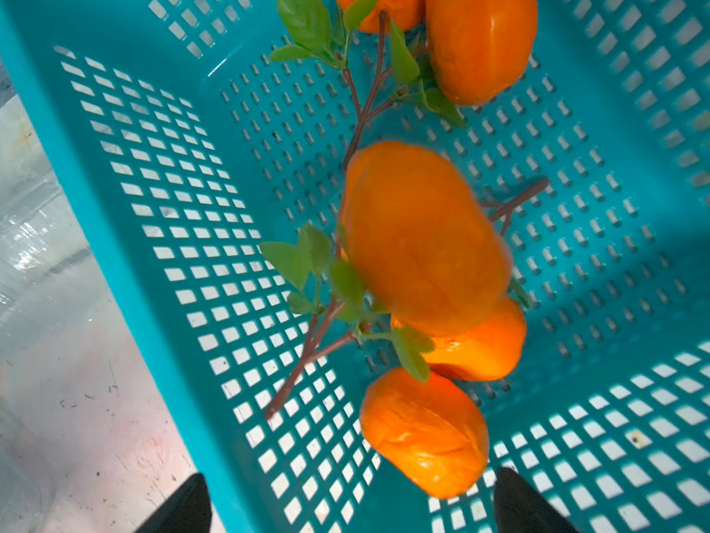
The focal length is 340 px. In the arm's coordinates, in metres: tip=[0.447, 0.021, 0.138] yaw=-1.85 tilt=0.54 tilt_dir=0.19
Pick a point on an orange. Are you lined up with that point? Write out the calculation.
Orange: pixel (423, 422)
Going straight down, the gripper lands at: (375, 415)
Offset right in the picture ≈ 0.020 m
Offset up in the picture ≈ 0.000 m
Picture right, in the arm's axes = (cos(yaw), sin(yaw)) = (cos(-1.85), sin(-1.85)) = (-0.276, -0.961)
Picture up, in the arm's axes = (-sin(yaw), cos(yaw)) = (0.961, -0.276)
Move = offset right * picture right + offset up * picture up = 0.020 * (-0.276, -0.961) + 0.000 * (0.961, -0.276) = (-0.006, -0.019) m
Target = tip + move = (0.447, 0.021) + (-0.006, -0.019) = (0.441, 0.002) m
Length of the move = sqrt((-0.006)^2 + (-0.019)^2) = 0.01992 m
Lined up (within 0.02 m)? 0.01992 < 0.02, so yes
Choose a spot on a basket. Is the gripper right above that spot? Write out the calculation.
Basket: pixel (655, 420)
Going straight down, the gripper lands at: (375, 415)
Offset right in the picture ≈ 0.119 m
Offset up in the picture ≈ 0.000 m
Picture right, in the arm's axes = (cos(yaw), sin(yaw)) = (cos(-1.85), sin(-1.85)) = (-0.276, -0.961)
Picture up, in the arm's axes = (-sin(yaw), cos(yaw)) = (0.961, -0.276)
Move = offset right * picture right + offset up * picture up = 0.119 * (-0.276, -0.961) + 0.000 * (0.961, -0.276) = (-0.033, -0.114) m
Target = tip + move = (0.447, 0.021) + (-0.033, -0.114) = (0.414, -0.093) m
Length of the move = sqrt((-0.033)^2 + (-0.114)^2) = 0.119 m
Lined up (within 0.02 m)? 0.119 >= 0.02, so no
